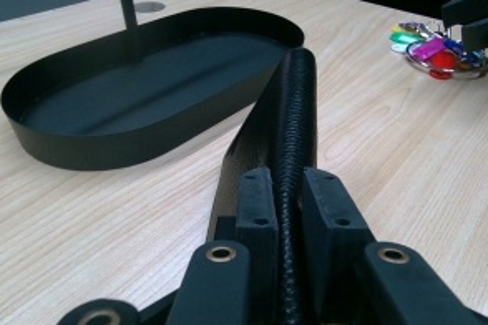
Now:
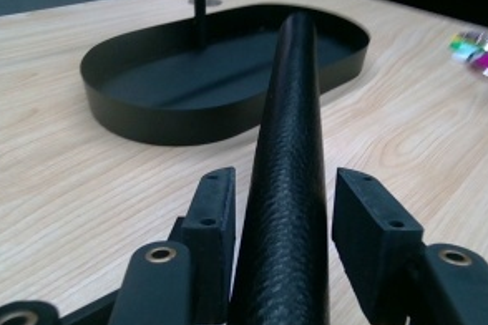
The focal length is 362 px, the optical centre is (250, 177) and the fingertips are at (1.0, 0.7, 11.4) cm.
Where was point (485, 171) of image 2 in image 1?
[409, 169]
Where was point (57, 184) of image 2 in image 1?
out of view
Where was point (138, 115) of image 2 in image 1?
[59, 143]
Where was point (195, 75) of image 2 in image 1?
[129, 90]
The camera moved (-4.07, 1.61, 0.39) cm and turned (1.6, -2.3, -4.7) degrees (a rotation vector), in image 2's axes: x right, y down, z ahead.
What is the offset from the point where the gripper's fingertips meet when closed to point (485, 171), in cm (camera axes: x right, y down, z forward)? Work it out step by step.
In image 1: (409, 169)
Lens distortion: small
Without the rotation = (409, 169) rotated by (-1.6, 2.3, 4.7) degrees = (426, 193)
Shift in x = 426 - 485 = -59 px
Pixels from centre = 426 - 250 = 176 px
Depth = (focal length × move right - pixels from centre × move ahead) / shift = (362 × (-4.07) - 176 × 0.39) / (-59) = (-1473.34 - 68.64) / (-59) = -1541.98 / (-59) = 26.1 cm
Right of the camera ≈ 17.1 cm
Down from the camera ≈ -0.5 cm
From the fingertips = (right, down, depth) - fingertips = (17.1, -0.5, 26.1) - (1.0, 0.7, 11.4) = (16.1, -1.2, 14.7) cm
If I closed now, would that point be between the fingertips? no
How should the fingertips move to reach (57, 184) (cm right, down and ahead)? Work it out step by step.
In image 1: out of view, so can't triangulate
Depth by eye ≈ 21.8 cm
Right of the camera ≈ -11.8 cm
Down from the camera ≈ 0.4 cm
From the fingertips = (right, down, depth) - fingertips = (-11.8, 0.4, 21.8) - (1.0, 0.7, 11.4) = (-12.8, -0.3, 10.4) cm
If I closed now, would that point be between the fingertips? no
